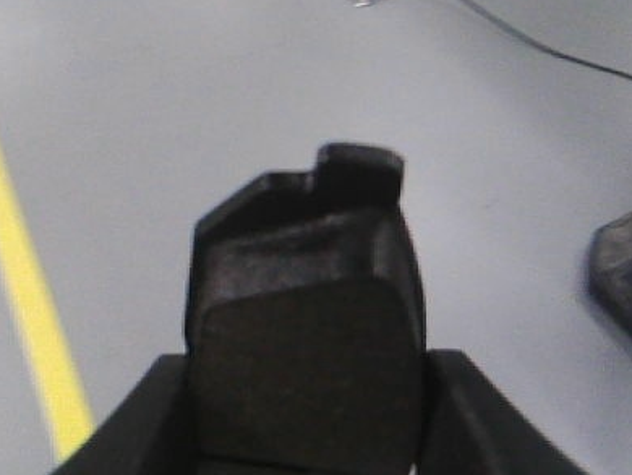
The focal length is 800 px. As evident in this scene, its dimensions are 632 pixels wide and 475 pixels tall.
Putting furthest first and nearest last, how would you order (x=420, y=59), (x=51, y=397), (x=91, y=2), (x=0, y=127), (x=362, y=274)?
1. (x=91, y=2)
2. (x=420, y=59)
3. (x=0, y=127)
4. (x=51, y=397)
5. (x=362, y=274)

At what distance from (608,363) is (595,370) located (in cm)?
2.5

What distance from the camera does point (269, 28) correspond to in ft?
6.109

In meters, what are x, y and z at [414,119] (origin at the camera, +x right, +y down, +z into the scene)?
(0.200, -0.243, 1.649)

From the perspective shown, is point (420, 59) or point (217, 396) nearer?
point (217, 396)

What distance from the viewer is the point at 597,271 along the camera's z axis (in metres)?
1.324

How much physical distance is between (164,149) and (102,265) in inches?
11.90

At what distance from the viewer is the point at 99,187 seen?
4.961ft

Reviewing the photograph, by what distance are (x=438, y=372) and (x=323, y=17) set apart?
185.3cm

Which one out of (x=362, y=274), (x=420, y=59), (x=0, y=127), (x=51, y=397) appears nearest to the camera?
(x=362, y=274)

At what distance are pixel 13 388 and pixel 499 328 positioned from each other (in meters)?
0.760

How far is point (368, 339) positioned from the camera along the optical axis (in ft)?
0.373

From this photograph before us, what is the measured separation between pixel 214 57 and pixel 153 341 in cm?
76.2

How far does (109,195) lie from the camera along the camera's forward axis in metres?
1.498

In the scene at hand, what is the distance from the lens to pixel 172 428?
0.112 meters

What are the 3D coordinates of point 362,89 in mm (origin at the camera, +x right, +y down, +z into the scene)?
(98, -315, 1711)

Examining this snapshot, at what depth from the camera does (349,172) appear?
4.64 inches

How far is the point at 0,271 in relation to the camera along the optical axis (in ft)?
4.527

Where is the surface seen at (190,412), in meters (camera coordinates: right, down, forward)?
(-0.019, 0.026, 0.120)

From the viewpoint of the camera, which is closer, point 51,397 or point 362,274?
point 362,274

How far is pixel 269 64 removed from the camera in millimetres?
1773

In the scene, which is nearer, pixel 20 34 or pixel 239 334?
pixel 239 334

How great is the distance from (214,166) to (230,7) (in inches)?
22.09
